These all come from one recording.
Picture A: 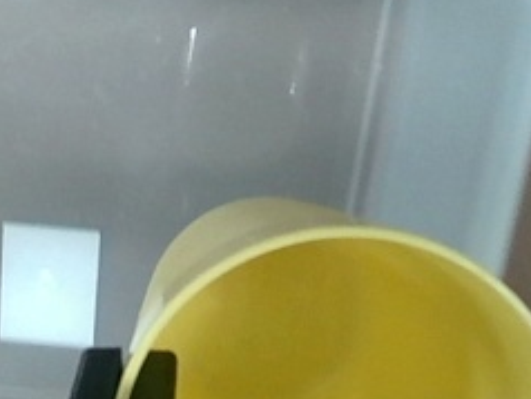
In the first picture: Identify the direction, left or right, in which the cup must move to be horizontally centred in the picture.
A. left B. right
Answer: A
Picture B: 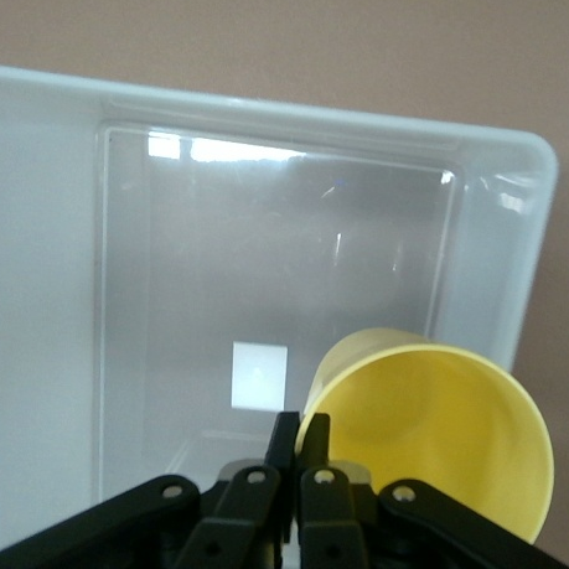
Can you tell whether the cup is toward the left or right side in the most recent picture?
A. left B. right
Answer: B
